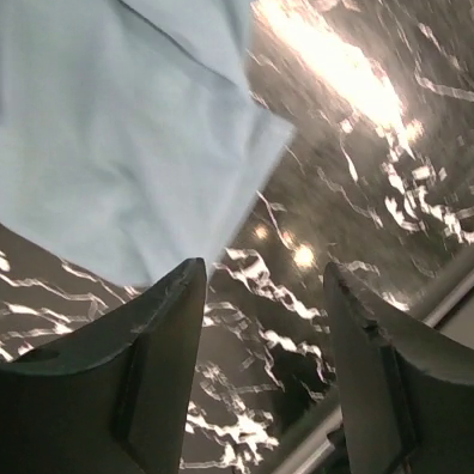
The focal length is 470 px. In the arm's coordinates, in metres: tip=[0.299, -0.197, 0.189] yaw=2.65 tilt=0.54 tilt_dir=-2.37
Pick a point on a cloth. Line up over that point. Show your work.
Cloth: pixel (67, 60)
Spot straight below the gripper: (219, 147)
Error right in the image ≈ -0.084 m
Error up in the image ≈ 0.057 m
Image right, in the arm's axes = (cos(yaw), sin(yaw)) = (cos(2.65), sin(2.65)) = (-0.882, 0.472)
Image up, in the arm's axes = (-sin(yaw), cos(yaw)) = (-0.472, -0.882)
Move = error right * image right + error up * image up = -0.084 * (-0.882, 0.472) + 0.057 * (-0.472, -0.882) = (0.047, -0.090) m
Target = tip + move = (0.299, -0.197) + (0.047, -0.090) = (0.346, -0.287) m
Length of the move = sqrt(0.047^2 + (-0.090)^2) = 0.102 m
Lined up already (within 0.02 m)? 0.102 >= 0.02, so no
